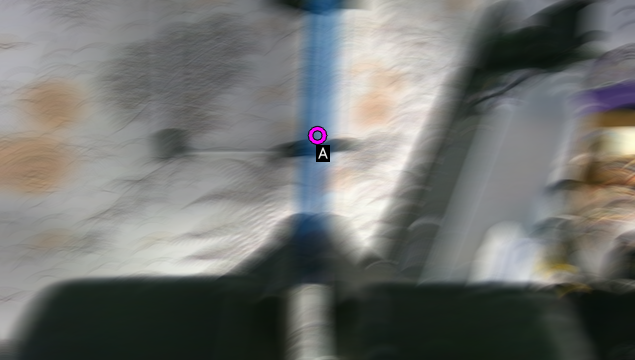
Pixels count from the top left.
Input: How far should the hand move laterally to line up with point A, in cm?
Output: right by 0.2 cm
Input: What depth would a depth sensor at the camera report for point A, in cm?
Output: 11.6 cm
